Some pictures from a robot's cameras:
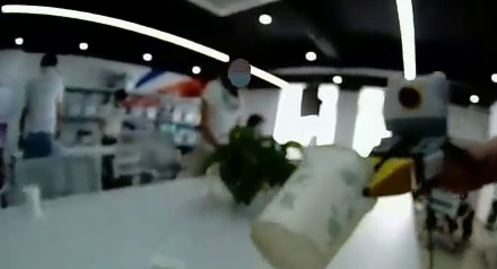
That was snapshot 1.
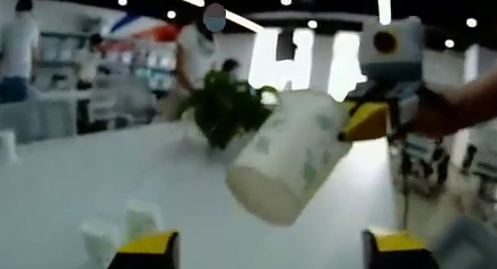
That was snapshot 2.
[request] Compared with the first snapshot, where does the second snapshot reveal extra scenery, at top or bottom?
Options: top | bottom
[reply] bottom
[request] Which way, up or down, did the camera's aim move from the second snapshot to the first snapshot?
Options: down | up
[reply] up
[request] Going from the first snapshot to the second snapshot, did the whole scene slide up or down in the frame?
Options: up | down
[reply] up
